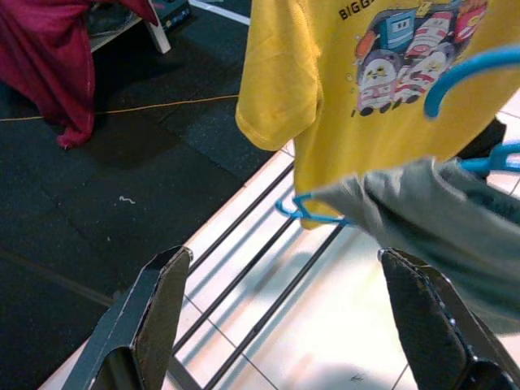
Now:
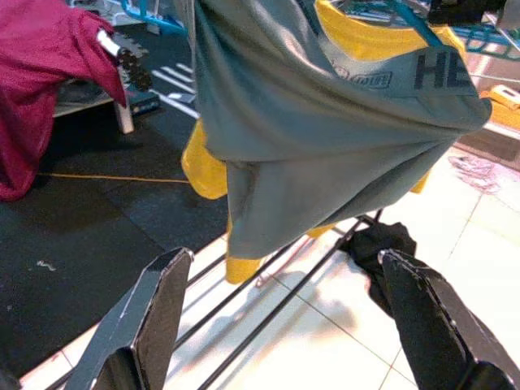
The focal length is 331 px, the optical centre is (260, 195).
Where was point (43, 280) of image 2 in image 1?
[128, 212]
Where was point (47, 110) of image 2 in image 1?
[83, 46]
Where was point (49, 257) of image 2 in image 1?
[127, 192]
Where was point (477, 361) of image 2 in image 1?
on the gripper
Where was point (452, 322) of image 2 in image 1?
on the gripper
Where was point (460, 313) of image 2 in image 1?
on the gripper
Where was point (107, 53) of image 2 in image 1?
out of view
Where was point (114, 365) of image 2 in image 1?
on the gripper
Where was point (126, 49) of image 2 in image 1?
out of view
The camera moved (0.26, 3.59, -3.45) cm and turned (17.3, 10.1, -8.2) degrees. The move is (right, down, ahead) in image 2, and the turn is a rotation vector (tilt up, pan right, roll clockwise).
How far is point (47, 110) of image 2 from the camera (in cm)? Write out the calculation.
Same point in image 1: (83, 46)
Lens distortion: small
Without the rotation = (83, 46) rotated by (-17.3, -10.1, 8.2) degrees = (40, 118)
Shift in y = 118 - 110 = 8 px, too small to triangulate
Estimated depth ≈ 108.6 cm
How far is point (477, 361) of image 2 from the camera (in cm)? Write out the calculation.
Same point in image 1: it moves with the camera, so can't triangulate
Estimated depth ≈ 6.6 cm
